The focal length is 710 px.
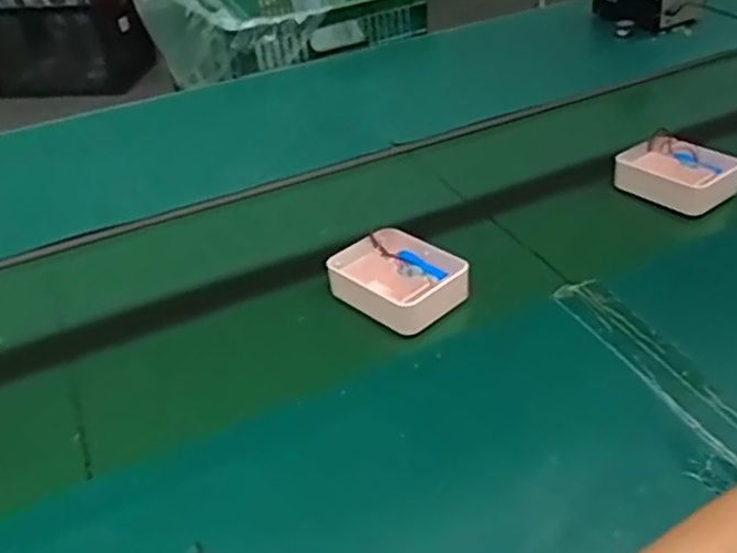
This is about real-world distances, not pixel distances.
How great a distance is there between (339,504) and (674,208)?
1.799 ft

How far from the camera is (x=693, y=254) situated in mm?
872

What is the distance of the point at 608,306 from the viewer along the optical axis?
690 millimetres

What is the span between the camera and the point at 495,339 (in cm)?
67.3

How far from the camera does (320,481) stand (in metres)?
0.566

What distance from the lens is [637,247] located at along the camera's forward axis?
908 millimetres

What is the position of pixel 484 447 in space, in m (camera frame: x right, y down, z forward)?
(0.094, 0.138, 0.566)

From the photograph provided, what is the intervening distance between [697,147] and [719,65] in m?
0.486

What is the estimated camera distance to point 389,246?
784 mm

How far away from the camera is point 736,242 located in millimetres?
840

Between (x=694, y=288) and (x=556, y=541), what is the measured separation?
20.33 inches

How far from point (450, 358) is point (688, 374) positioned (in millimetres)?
212

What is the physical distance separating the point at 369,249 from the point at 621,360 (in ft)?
0.929

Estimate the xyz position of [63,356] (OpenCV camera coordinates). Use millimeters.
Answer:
(-310, 81, 733)

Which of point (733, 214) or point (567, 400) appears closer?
point (567, 400)

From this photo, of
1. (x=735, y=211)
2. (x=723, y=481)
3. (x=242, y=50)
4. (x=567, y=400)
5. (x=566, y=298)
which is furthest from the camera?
(x=242, y=50)

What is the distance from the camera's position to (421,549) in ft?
1.727

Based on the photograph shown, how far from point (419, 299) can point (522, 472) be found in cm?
21.1

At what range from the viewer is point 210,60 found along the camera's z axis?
1.501 metres

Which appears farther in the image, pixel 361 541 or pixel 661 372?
pixel 661 372

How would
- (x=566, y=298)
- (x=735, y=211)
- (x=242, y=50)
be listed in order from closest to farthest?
1. (x=566, y=298)
2. (x=735, y=211)
3. (x=242, y=50)

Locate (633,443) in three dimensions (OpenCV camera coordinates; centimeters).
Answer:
(21.5, 13.6, 56.2)

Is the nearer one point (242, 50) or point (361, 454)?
point (361, 454)
